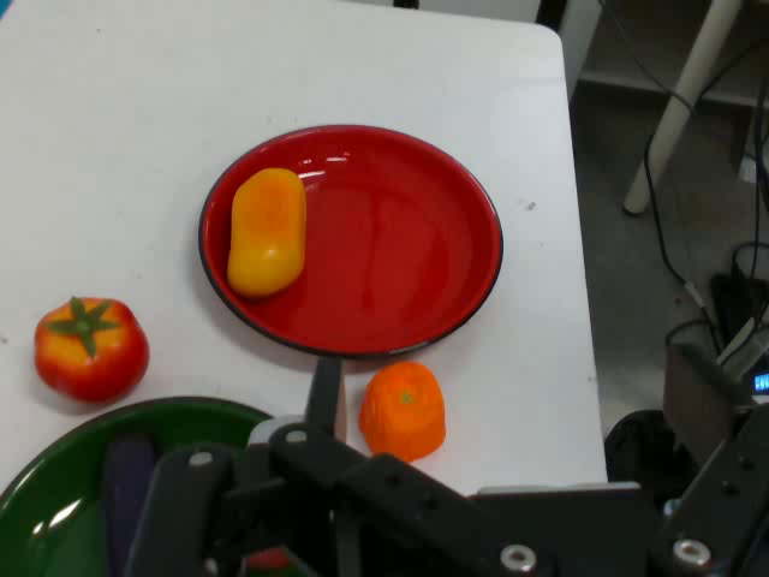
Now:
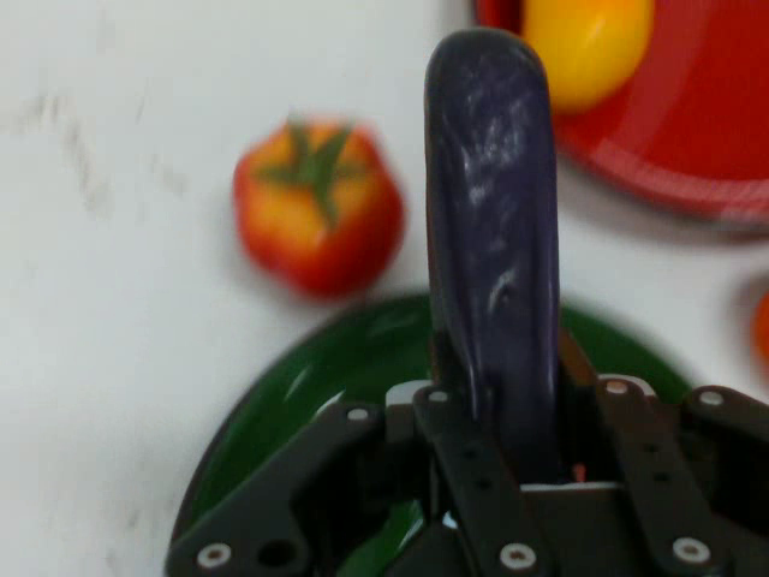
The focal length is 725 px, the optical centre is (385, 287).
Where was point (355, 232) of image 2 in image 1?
[110, 361]
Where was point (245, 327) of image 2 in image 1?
[37, 429]
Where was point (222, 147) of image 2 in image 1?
[37, 314]
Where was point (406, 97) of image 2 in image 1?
[166, 287]
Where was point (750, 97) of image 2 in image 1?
[371, 294]
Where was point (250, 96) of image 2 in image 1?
[61, 283]
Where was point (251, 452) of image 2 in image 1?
[28, 500]
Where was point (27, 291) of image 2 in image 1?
out of view
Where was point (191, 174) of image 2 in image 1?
[13, 332]
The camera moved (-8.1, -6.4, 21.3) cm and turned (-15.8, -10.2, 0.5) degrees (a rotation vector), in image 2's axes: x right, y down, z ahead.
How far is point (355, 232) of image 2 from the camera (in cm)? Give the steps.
Match in image 1: (110, 361)
Lens distortion: small
Corrected for the turn = (110, 361) rotated by (15.8, 10.2, -0.5) degrees = (248, 162)
Shift in x = 248 − 355 = -107 px
Pixels from centre = 248 − 385 = -137 px
Depth = (focal length × move right − pixels from centre × move ahead) / shift = (725 × (-8.1) − (-137) × 21.3) / (-107) = (-5872.5 − (-2918.1)) / (-107) = -2954.4 / (-107) = 27.6 cm
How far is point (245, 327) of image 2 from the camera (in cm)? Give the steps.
Match in image 1: (37, 429)
Lens distortion: small
Corrected for the turn = (37, 429) rotated by (15.8, 10.2, -0.5) degrees = (189, 226)
Shift in y = 226 − 327 = -101 px
Pixels from centre = 226 − 287 = -61 px
Depth = (focal length × move down − pixels from centre × move ahead) / shift = (725 × (-6.4) − (-61) × 21.3) / (-101) = (-4640 − (-1299.3)) / (-101) = -3340.7 / (-101) = 33.1 cm
